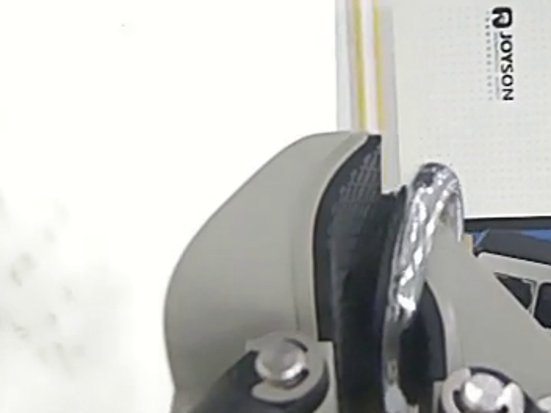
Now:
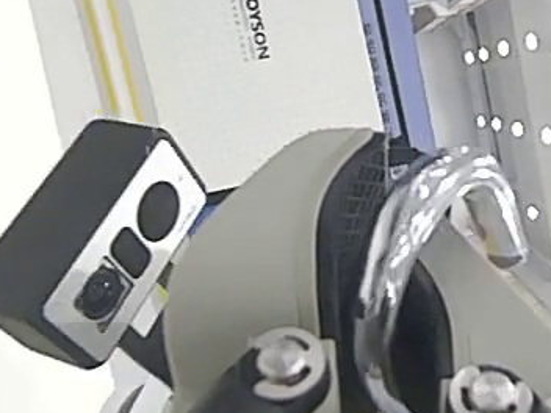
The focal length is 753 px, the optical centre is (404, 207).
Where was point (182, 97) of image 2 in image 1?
[424, 126]
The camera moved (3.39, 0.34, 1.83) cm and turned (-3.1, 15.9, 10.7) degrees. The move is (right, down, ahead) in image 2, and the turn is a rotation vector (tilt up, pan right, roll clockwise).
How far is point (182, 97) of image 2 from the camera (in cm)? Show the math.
Same point in image 1: (424, 126)
Lens distortion: small
With the camera's turn undone = (424, 126) rotated by (3.1, -15.9, -10.7) degrees = (191, 99)
Parallax in x = 191 - 182 = 9 px, too small to triangulate
Estimated depth ≈ 297.9 cm
